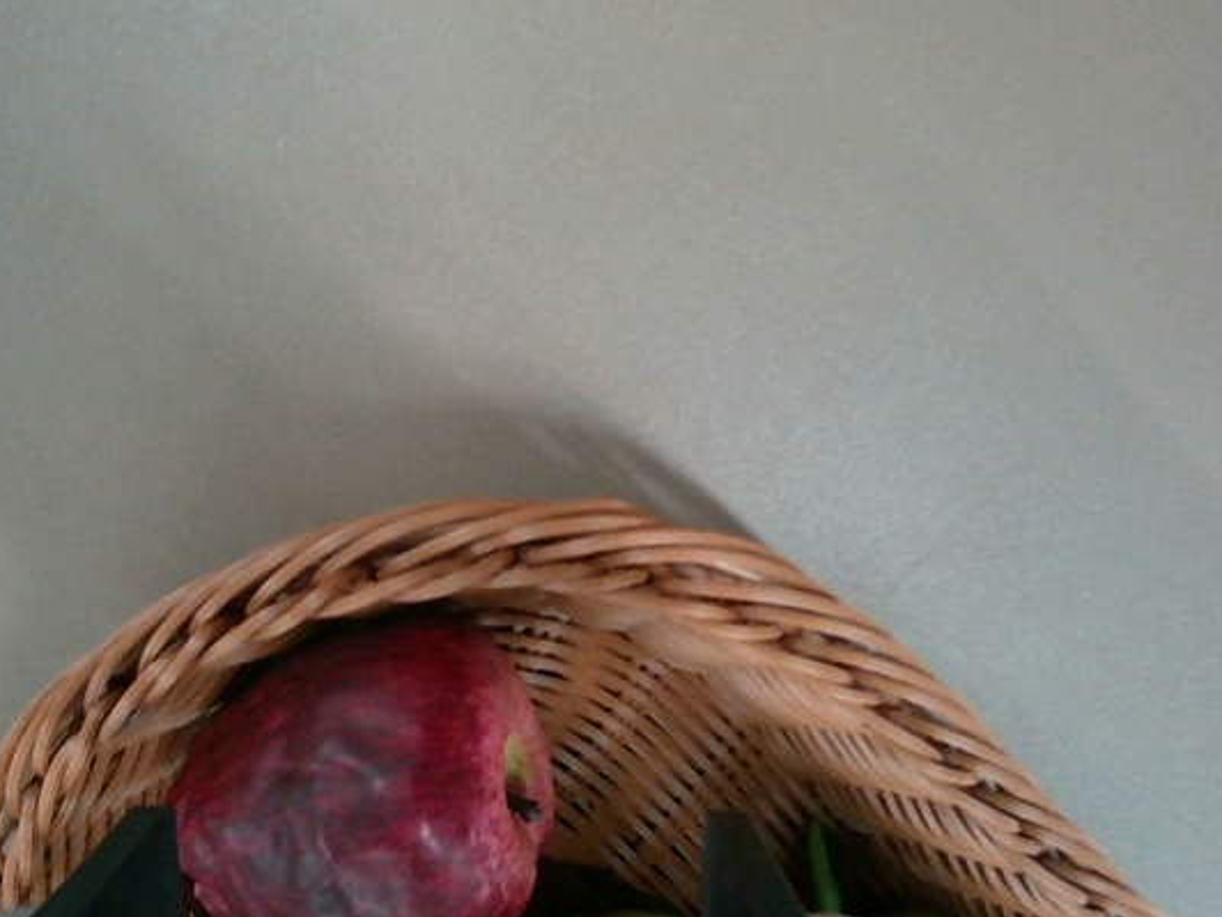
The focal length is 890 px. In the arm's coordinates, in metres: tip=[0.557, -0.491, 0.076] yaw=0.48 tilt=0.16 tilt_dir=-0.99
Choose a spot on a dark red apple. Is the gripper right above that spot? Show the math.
Dark red apple: pixel (364, 803)
Spot straight below the gripper: (440, 861)
Error right in the image ~ -0.015 m
Error up in the image ~ 0.011 m
Image right, in the arm's axes = (cos(yaw), sin(yaw)) = (cos(0.48), sin(0.48)) = (0.887, 0.462)
Image up, in the arm's axes = (-sin(yaw), cos(yaw)) = (-0.462, 0.887)
Move = error right * image right + error up * image up = -0.015 * (0.887, 0.462) + 0.011 * (-0.462, 0.887) = (-0.018, 0.003) m
New position = tip + move = (0.557, -0.491) + (-0.018, 0.003) = (0.539, -0.488) m
Distance to move = sqrt((-0.018)**2 + 0.003**2) = 0.018 m
Lined up (within 0.02 m)? 0.018 < 0.02, so yes
